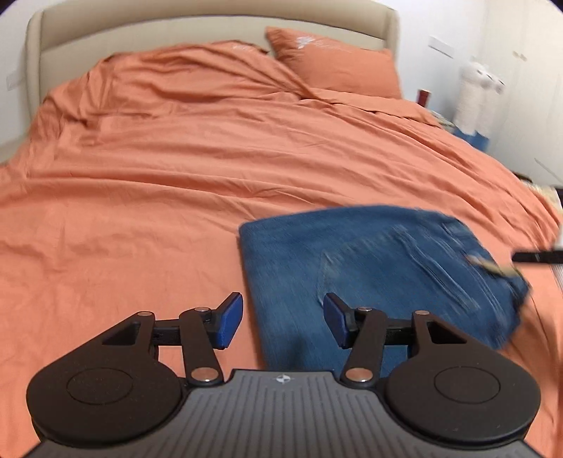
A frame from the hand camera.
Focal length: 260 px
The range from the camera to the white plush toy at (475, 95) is 122.4 cm.
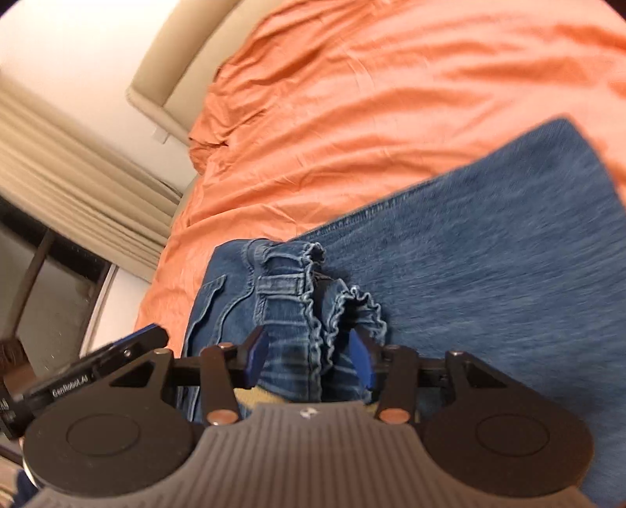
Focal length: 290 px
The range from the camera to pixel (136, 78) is 103.7 cm.
